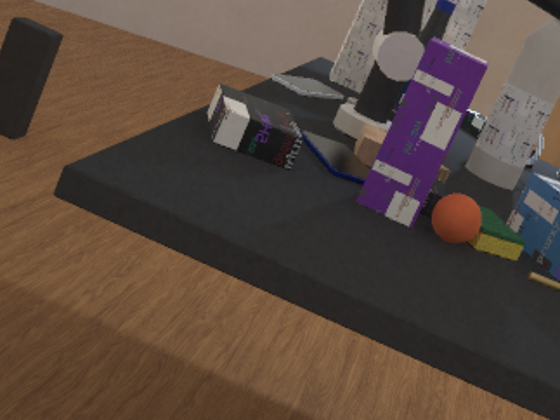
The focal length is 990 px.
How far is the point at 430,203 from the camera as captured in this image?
1173 mm

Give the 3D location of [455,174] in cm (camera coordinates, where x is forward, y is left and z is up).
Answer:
(148.9, -26.5, 5.4)

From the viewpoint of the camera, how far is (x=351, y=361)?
233.7 centimetres

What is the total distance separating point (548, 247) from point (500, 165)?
38.2 centimetres

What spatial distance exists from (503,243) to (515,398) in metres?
0.334

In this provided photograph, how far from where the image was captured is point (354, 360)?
235.3cm

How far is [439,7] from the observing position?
4.952 feet

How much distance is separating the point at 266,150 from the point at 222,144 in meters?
0.047

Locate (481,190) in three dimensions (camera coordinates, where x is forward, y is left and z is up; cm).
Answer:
(146.0, -30.0, 2.9)

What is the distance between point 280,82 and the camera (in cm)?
158.6

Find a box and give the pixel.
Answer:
[253,127]

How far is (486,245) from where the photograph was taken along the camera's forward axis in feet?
3.689

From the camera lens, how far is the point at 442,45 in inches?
41.27

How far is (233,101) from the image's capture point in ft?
3.732
